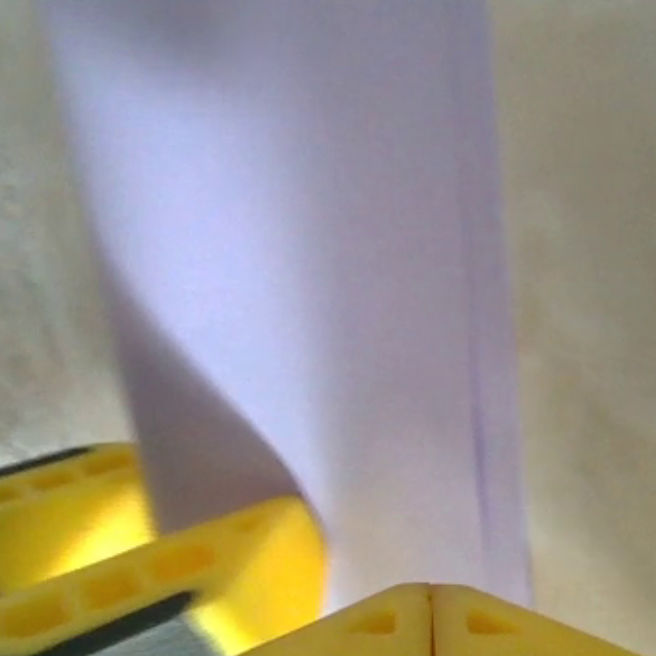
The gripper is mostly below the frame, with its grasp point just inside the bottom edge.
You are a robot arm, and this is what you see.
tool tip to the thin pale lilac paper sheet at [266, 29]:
95 mm
